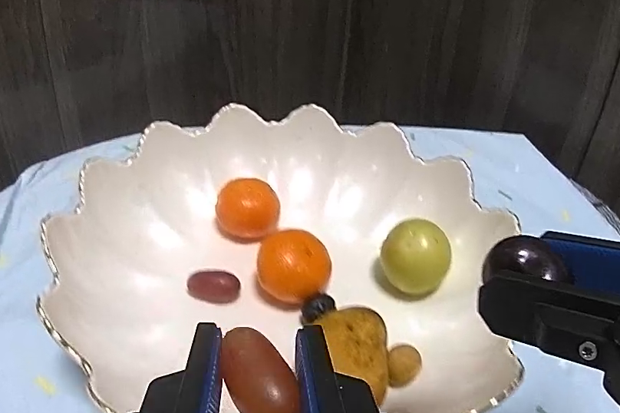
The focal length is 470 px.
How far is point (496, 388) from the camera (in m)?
0.18
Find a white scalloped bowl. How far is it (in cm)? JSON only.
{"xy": [142, 228], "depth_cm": 31.6}
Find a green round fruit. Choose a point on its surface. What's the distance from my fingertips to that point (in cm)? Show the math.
Where the fingertips would meet: pixel (258, 341), depth ≈ 13.1 cm
Green round fruit: pixel (415, 256), depth ≈ 27.6 cm
Ahead = object depth - fingertip depth = 27.6 - 13.1 = 14.5 cm
Right of the fingertips ≈ 9.6 cm
Down from the fingertips ≈ -1.2 cm
Straight-line distance = sqrt(ahead^2 + right^2 + down^2) = sqrt(14.5^2 + 9.6^2 + (-1.2)^2) = 17.4 cm
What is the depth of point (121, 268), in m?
0.29
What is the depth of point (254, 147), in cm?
36.0
